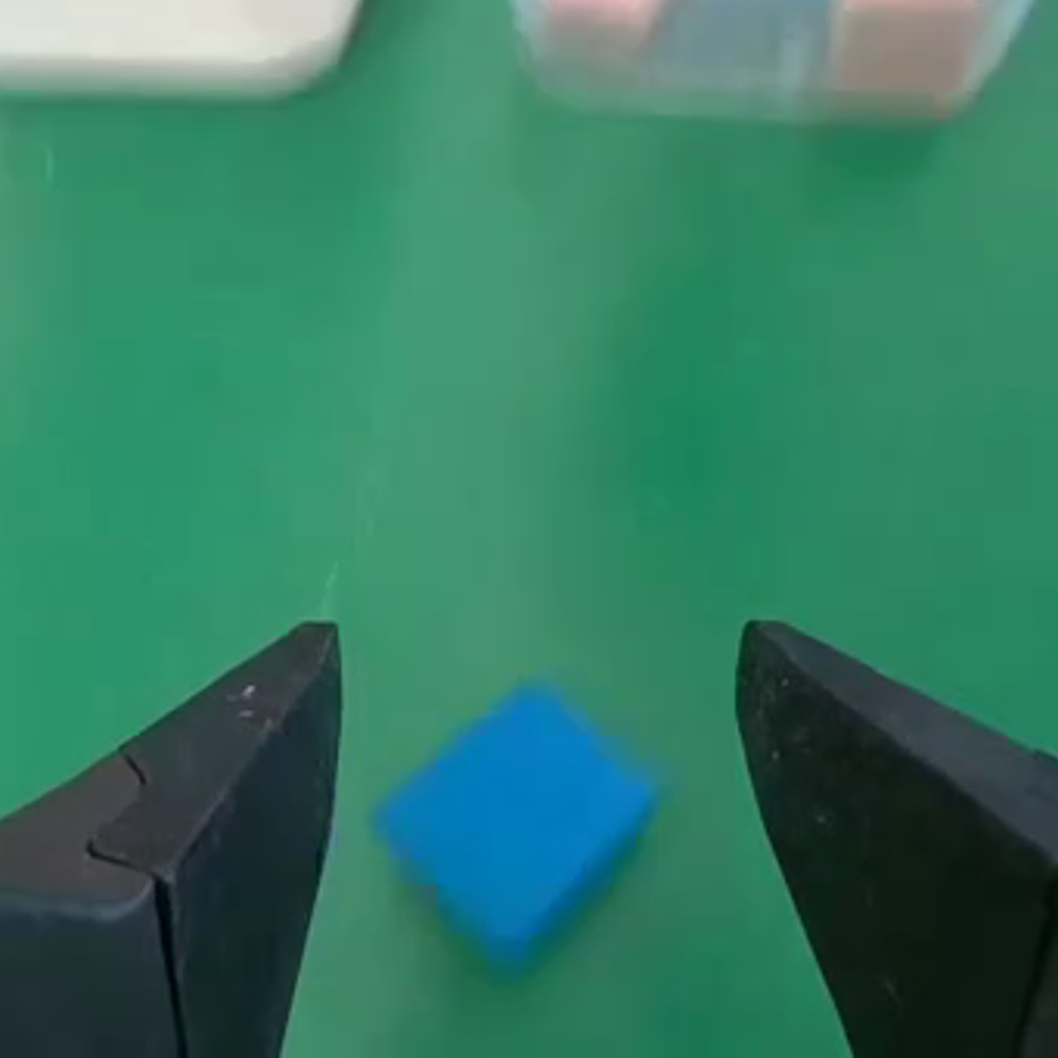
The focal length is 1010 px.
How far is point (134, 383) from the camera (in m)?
0.239
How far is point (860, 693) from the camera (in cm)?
8.5
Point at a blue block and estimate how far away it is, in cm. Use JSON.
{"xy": [513, 820], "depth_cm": 15.9}
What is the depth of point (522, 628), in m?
0.197
